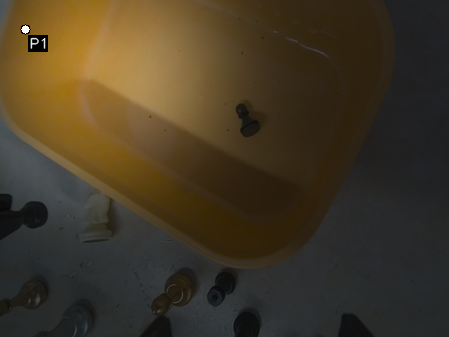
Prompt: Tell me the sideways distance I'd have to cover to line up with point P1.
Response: 17 cm to the left.

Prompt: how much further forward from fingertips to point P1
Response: Approx. 14 cm.

